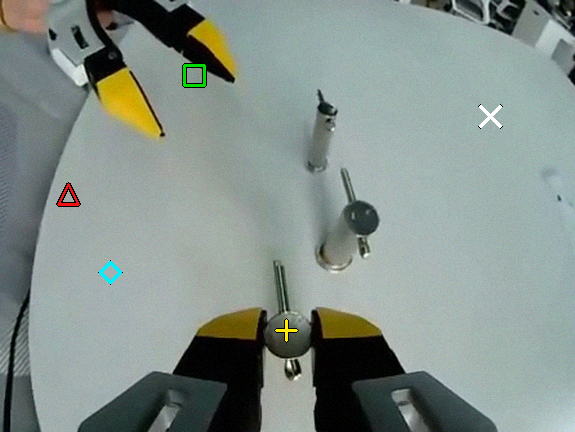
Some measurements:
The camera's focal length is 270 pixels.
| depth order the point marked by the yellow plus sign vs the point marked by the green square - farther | the point marked by the green square |
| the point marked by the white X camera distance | 10 in |
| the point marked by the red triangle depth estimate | 8 in |
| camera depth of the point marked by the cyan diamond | 7 in |
